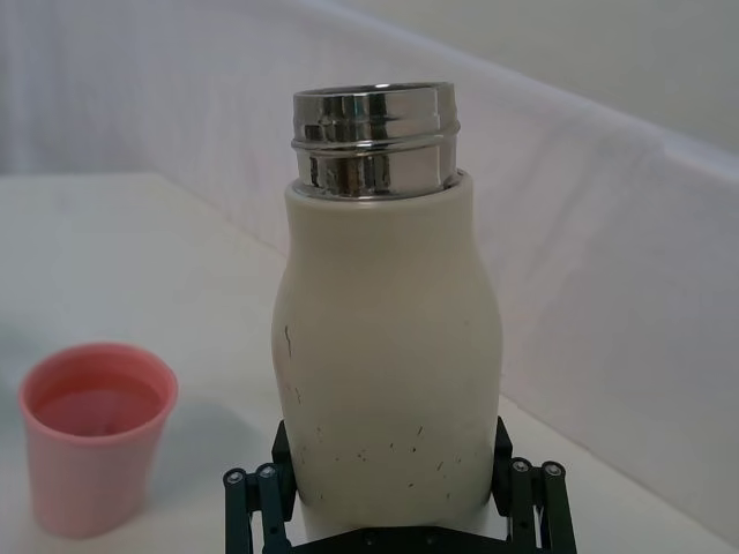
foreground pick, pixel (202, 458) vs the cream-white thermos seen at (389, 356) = cream-white thermos seen at (389, 356)
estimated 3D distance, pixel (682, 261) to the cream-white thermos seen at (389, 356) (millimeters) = 374
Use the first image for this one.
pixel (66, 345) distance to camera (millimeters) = 347
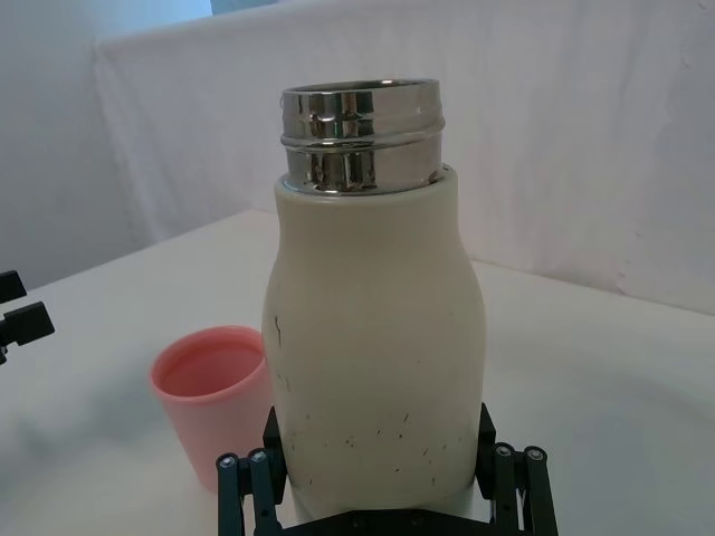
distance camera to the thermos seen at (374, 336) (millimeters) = 109
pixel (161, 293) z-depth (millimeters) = 524
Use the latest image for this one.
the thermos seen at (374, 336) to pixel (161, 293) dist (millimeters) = 480
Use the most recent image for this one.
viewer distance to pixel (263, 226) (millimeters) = 705
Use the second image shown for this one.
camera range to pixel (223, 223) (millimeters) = 733
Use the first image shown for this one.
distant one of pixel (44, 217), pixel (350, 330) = pixel (44, 217)
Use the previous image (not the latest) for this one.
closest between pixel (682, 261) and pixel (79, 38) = pixel (682, 261)
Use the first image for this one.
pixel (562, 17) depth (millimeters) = 408
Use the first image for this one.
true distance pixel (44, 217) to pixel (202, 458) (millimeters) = 370
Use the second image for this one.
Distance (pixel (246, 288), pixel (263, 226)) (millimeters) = 212
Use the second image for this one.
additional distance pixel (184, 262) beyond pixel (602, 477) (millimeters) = 342
